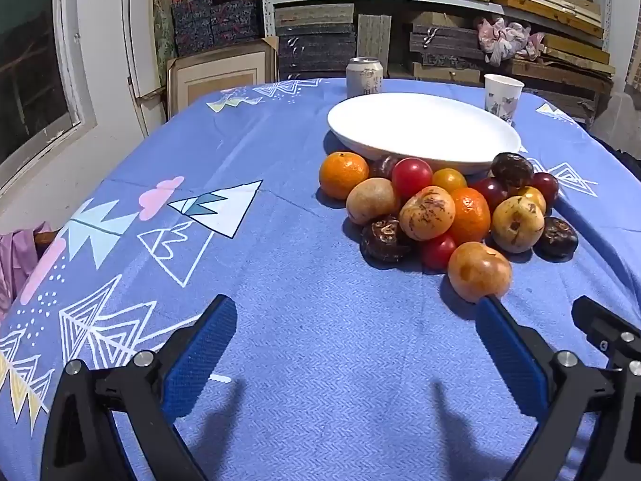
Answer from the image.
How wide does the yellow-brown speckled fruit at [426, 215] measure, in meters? 0.039
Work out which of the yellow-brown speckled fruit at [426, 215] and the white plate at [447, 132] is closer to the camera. yellow-brown speckled fruit
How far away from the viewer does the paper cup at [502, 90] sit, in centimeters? 40.7
